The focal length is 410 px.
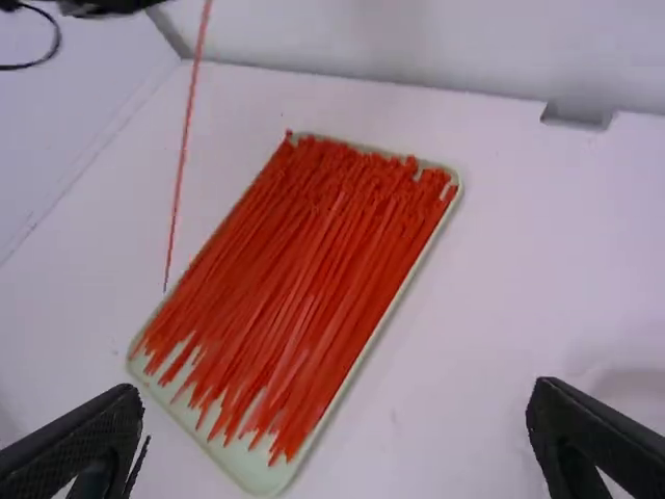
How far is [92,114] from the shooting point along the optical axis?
0.73 m

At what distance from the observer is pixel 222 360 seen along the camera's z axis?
0.42 m

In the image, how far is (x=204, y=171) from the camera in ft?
2.00

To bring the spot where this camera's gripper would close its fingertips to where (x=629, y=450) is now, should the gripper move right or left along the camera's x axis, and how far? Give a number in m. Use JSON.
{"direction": "right", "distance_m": 0.046}

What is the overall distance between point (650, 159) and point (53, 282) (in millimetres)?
769

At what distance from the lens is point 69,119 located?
701mm

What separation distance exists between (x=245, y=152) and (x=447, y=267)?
354mm

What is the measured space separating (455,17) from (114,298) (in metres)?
0.55

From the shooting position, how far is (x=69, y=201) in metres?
0.71

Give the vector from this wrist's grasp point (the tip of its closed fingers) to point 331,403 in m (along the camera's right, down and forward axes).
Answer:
(-0.002, 0.098, 0.266)

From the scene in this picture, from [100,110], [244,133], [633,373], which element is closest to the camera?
[633,373]

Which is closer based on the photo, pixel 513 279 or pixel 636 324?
pixel 636 324

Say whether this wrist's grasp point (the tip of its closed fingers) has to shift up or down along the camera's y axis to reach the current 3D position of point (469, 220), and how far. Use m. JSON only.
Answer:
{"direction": "up", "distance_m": 0.068}

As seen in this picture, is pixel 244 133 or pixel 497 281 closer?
pixel 497 281

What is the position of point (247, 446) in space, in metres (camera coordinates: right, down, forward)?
(-0.080, 0.178, 0.375)

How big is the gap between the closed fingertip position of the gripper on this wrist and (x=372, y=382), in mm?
283

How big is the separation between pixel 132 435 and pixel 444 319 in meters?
0.31

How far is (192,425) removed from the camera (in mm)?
406

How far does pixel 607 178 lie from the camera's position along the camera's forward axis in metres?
0.38

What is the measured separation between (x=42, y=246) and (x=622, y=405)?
2.630 feet

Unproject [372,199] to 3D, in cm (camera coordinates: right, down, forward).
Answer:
(4.3, -6.1, 45.1)

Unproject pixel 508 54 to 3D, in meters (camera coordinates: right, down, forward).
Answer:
(0.196, -0.223, 0.452)

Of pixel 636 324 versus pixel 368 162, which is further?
pixel 368 162

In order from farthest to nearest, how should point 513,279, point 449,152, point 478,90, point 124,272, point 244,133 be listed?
point 244,133 > point 124,272 > point 478,90 > point 449,152 > point 513,279

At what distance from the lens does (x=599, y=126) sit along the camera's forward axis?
0.41 meters

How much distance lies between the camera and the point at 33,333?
1.871ft

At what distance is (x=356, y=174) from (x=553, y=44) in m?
0.24
